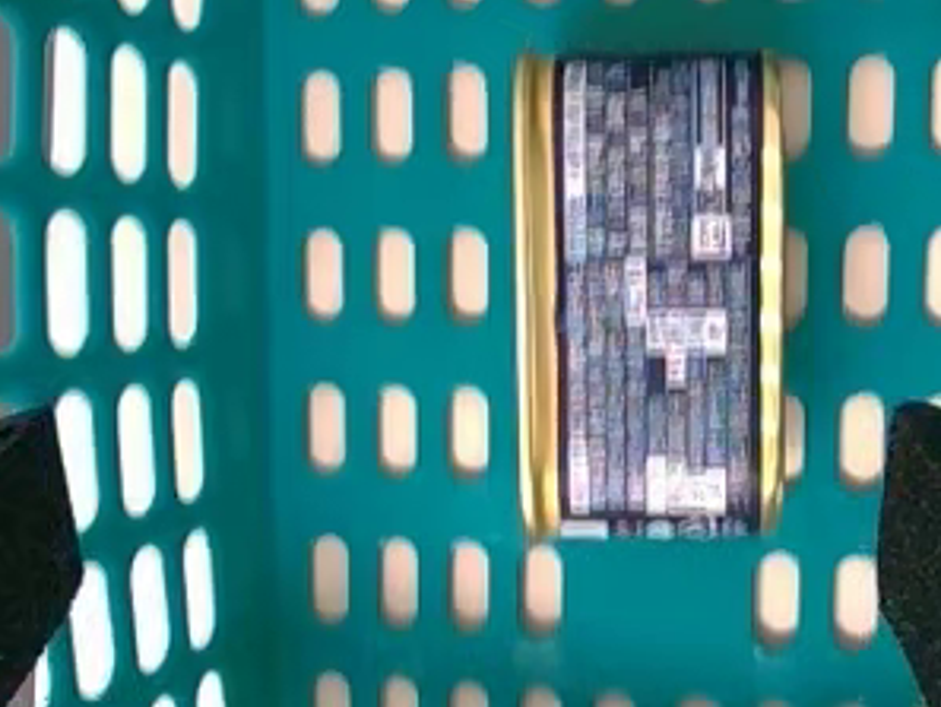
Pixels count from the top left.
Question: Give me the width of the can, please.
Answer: 5.0 centimetres wide.

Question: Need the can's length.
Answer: Roughly 9.3 centimetres at its longest.

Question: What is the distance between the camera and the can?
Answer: It's 23.6 centimetres away.

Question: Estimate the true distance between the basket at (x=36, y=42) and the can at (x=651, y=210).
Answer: They're about 11.9 centimetres apart.

